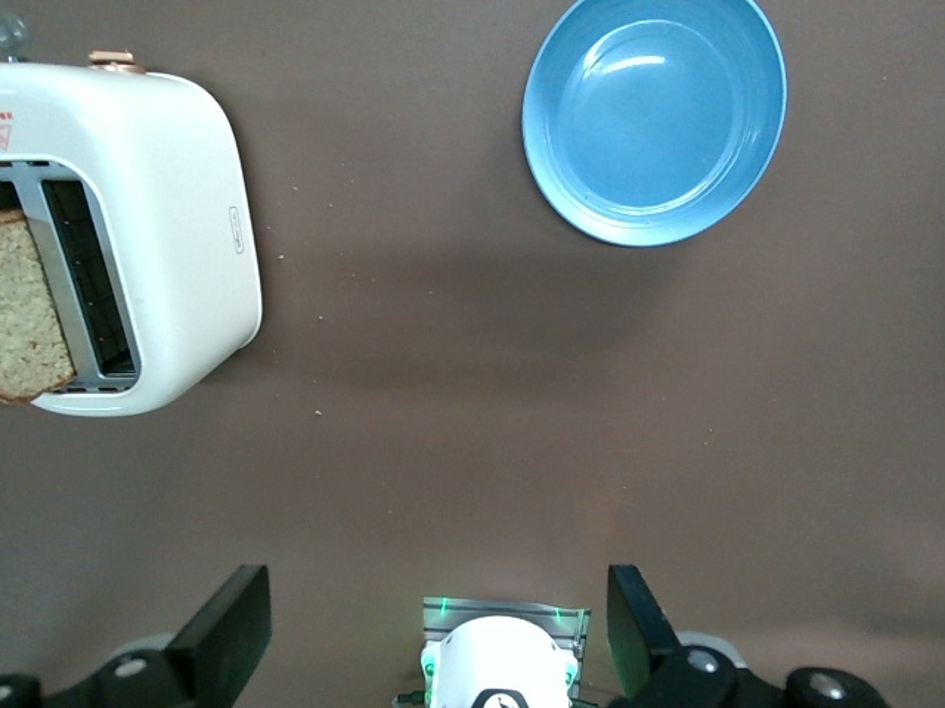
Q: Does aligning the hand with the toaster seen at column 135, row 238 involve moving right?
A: nope
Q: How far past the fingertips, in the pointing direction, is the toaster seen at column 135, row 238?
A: 7.7 inches
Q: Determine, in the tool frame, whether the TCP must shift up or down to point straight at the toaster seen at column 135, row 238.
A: up
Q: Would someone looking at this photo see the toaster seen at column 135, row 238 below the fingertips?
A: nope
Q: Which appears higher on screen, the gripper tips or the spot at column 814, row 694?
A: the gripper tips
